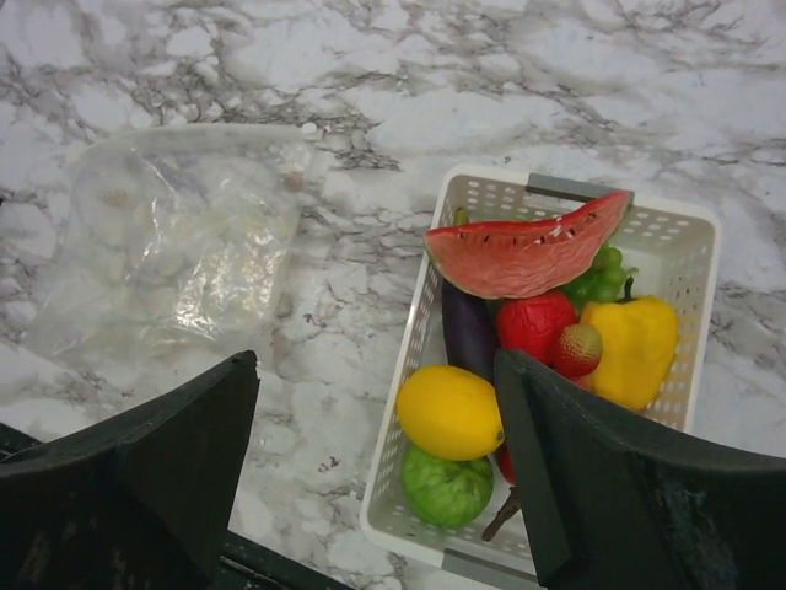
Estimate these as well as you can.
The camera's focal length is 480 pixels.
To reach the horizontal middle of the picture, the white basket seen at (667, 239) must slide left.
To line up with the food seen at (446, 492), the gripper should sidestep right.
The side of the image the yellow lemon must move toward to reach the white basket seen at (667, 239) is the right.
